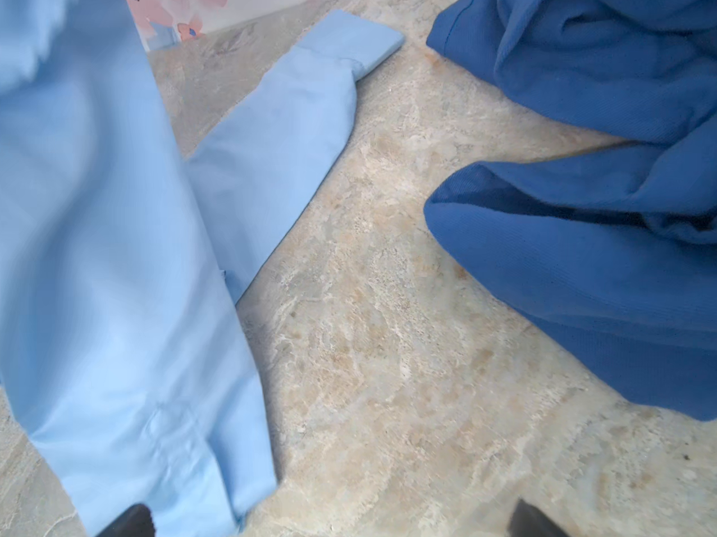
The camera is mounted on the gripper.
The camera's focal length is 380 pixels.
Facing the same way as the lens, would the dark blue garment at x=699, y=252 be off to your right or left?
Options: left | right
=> right
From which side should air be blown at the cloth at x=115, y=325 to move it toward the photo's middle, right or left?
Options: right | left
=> left
